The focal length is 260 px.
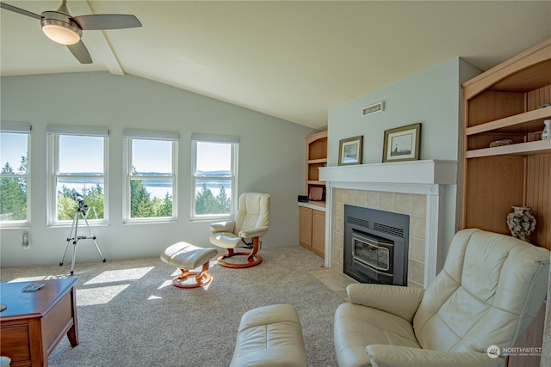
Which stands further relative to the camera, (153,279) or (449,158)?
(153,279)

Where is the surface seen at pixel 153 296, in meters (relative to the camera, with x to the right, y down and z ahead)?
(-1.32, 1.23, 2.81)

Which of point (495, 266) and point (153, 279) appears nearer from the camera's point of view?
point (495, 266)

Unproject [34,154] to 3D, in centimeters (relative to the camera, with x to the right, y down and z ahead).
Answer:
(-339, -41, 365)

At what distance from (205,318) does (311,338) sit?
3.21ft

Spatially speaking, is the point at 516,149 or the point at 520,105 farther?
the point at 520,105

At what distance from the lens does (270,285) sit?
311 cm

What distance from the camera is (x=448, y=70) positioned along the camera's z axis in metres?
2.21

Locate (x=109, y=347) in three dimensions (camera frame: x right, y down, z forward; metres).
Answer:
(-1.27, 1.26, 1.98)

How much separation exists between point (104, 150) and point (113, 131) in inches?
12.8

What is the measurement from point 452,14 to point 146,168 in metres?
4.17

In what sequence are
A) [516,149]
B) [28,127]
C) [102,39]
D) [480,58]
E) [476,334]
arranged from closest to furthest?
[476,334] < [516,149] < [480,58] < [102,39] < [28,127]

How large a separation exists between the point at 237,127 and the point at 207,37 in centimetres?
209

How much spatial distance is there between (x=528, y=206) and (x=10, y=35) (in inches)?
204

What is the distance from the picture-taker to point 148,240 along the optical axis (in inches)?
162

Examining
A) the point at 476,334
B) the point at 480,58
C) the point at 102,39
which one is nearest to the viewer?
the point at 476,334

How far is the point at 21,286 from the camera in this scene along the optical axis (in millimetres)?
1939

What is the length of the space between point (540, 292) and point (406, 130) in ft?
5.73

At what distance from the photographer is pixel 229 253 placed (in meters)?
4.03

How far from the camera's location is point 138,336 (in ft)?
6.93

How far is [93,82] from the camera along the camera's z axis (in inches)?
151

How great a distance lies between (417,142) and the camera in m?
2.47

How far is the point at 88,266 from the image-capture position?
3709 millimetres
